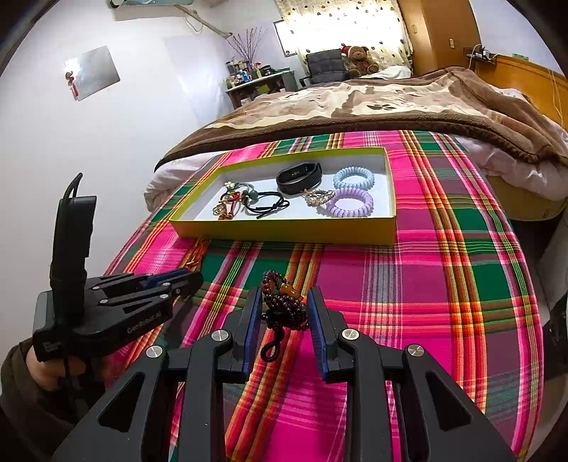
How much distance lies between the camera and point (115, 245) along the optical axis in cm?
116.8

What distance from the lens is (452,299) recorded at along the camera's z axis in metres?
0.126

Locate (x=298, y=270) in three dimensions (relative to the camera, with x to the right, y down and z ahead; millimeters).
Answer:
(14, 28, 195)

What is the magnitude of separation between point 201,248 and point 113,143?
1.498 m

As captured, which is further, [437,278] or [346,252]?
[346,252]

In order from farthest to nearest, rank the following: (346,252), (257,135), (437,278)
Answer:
(257,135) → (346,252) → (437,278)

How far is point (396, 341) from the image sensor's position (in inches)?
4.85

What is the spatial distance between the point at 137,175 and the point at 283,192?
4.987ft

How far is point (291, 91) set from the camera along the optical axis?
204.3 cm

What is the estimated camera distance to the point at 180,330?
0.180 metres

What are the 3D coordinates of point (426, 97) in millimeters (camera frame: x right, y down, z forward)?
(764, -746, 785)

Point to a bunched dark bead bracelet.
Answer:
(284, 309)

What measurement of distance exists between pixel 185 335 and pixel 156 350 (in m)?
0.129

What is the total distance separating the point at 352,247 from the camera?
194 millimetres

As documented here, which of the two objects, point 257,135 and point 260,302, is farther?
point 257,135

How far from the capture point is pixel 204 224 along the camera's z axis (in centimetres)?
24.5

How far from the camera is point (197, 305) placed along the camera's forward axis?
0.652 feet

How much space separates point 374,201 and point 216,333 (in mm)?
215
